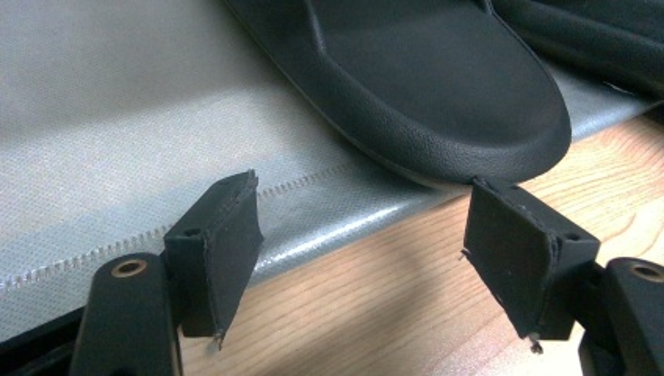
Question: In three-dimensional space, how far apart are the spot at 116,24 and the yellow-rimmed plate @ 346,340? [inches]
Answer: There isn't a yellow-rimmed plate in this view.

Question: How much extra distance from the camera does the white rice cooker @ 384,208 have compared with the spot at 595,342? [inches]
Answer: I can't find the white rice cooker in this picture.

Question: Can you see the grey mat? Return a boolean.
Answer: true

